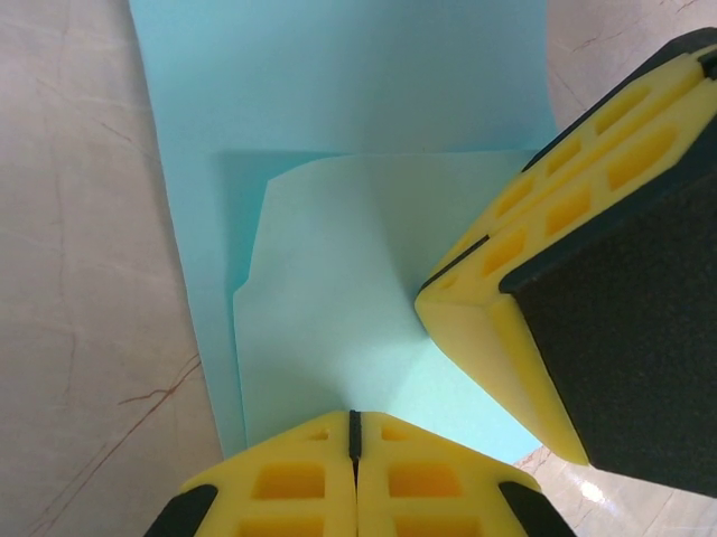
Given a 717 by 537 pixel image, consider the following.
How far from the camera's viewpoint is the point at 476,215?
10.5 cm

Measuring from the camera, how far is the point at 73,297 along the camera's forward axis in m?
0.067

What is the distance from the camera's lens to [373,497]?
0.060 metres

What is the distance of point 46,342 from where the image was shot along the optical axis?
66mm

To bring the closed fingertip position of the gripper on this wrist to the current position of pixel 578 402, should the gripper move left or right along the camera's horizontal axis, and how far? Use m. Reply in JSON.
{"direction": "right", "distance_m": 0.032}

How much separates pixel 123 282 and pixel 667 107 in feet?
0.277

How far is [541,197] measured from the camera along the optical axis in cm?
7.6

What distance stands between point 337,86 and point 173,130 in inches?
1.26

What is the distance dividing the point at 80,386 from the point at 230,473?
0.028m

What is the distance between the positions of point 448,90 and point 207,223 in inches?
2.36

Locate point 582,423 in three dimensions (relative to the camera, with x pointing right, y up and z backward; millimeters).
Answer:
(34, -23, -65)

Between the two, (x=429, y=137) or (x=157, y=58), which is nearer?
(x=157, y=58)

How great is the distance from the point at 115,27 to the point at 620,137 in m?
0.078

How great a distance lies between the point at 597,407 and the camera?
62mm

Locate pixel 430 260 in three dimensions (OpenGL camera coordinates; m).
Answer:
(0.018, 0.002, -0.100)

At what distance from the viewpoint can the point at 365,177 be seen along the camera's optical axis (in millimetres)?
89

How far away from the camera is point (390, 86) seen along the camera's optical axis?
0.294 feet

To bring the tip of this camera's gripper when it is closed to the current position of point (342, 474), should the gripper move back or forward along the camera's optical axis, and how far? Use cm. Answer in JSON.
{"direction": "back", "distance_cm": 2.7}

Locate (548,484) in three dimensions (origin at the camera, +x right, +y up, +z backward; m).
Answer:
(0.060, -0.066, -0.133)

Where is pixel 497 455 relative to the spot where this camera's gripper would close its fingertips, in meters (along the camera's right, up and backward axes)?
(0.039, -0.016, -0.027)

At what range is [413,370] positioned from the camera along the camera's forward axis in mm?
102

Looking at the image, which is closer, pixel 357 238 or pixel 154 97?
pixel 154 97

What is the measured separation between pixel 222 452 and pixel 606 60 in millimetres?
140

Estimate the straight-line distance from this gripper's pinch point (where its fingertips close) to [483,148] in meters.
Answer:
0.072

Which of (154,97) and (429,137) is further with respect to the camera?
(429,137)
